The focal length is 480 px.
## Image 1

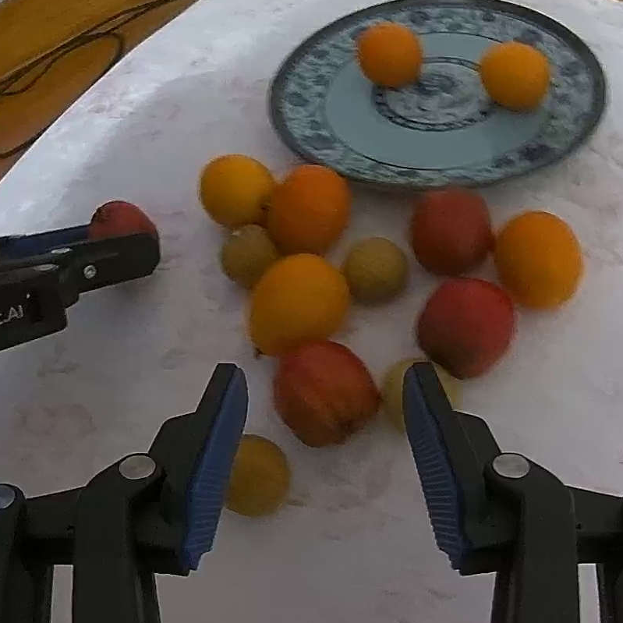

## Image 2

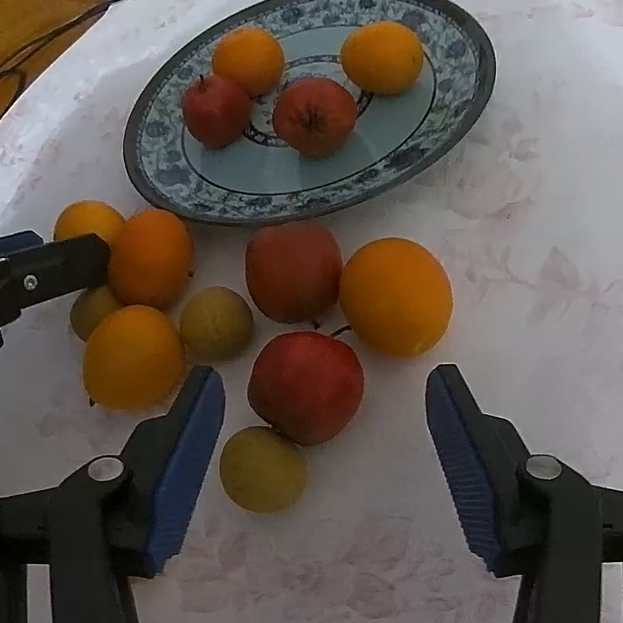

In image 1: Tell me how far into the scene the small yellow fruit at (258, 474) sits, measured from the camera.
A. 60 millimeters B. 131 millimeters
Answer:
B
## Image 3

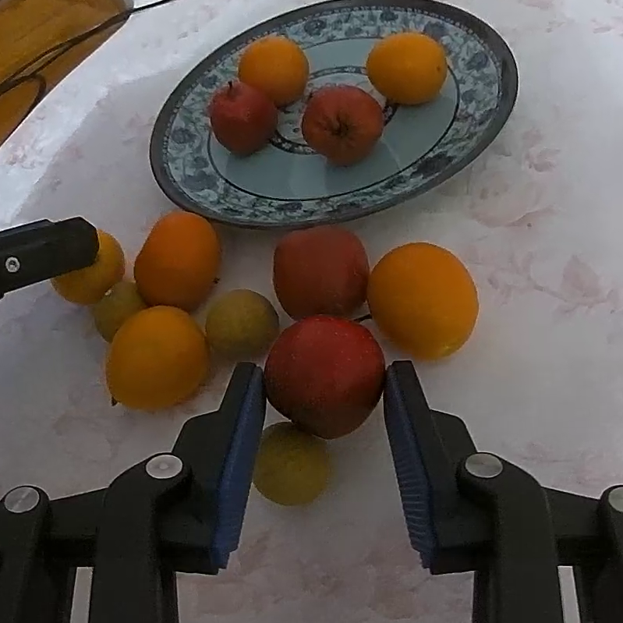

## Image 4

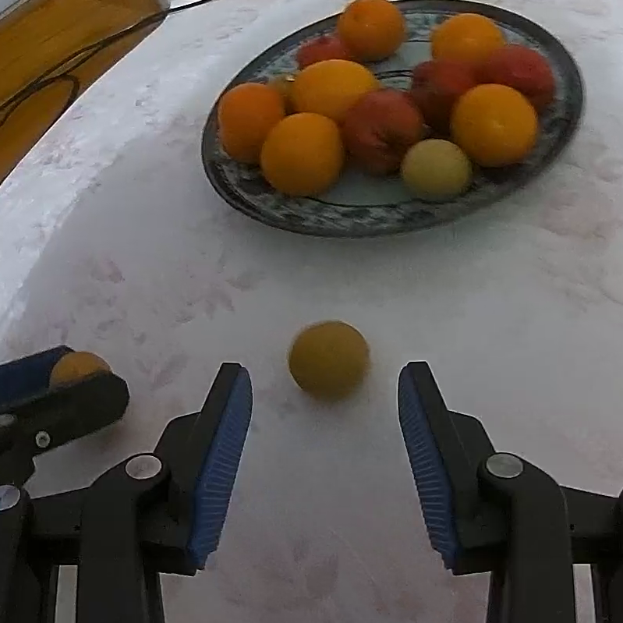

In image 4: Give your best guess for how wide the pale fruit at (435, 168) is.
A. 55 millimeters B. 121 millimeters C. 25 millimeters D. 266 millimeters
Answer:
C
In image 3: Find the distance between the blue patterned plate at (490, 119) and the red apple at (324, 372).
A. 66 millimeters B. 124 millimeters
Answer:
B
